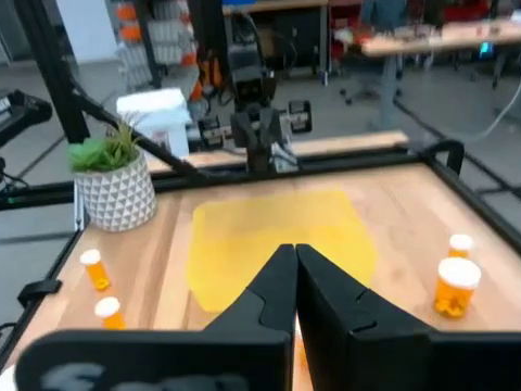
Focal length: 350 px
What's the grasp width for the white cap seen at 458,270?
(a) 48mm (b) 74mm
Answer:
a
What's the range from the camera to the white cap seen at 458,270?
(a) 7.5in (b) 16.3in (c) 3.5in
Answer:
b
